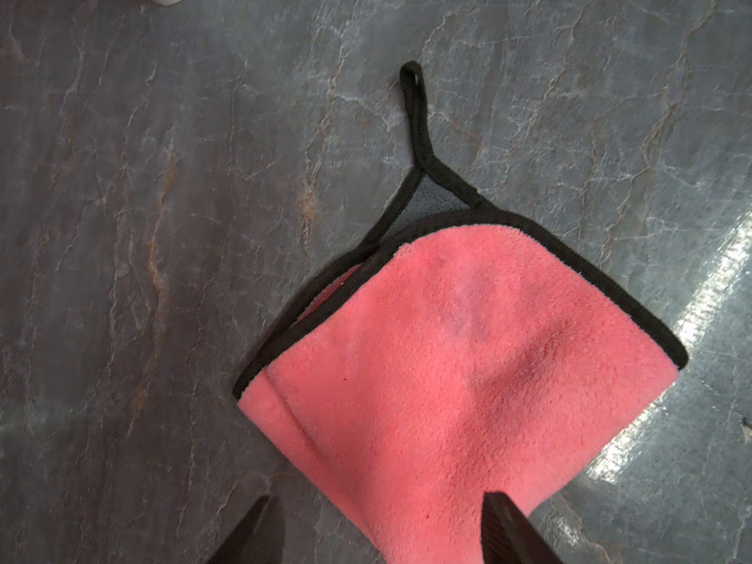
**Horizontally speaking, is the coral-pink dishcloth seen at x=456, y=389 right of the tool tip?**
yes

**Going 100 millimeters along the direction the fingers point: short of the coral-pink dishcloth still?**
no

